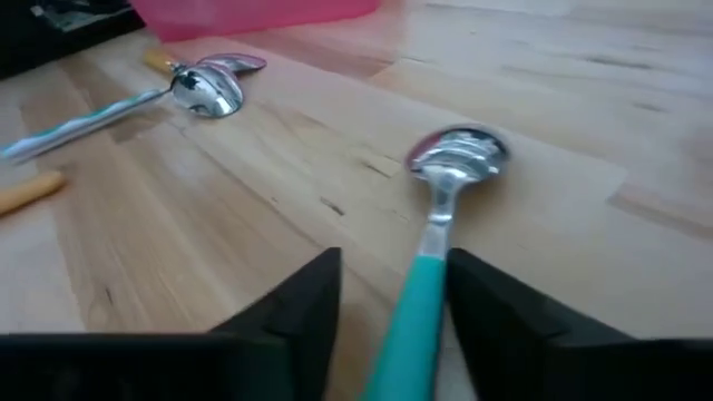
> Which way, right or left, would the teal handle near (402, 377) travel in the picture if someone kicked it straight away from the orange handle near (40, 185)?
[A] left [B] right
[B] right
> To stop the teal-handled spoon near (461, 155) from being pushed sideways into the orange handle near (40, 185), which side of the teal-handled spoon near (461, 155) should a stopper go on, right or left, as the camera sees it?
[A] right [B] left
[B] left
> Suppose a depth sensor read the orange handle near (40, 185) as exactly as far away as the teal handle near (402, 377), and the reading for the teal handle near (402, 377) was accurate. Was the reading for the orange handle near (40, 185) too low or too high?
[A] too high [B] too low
[B] too low
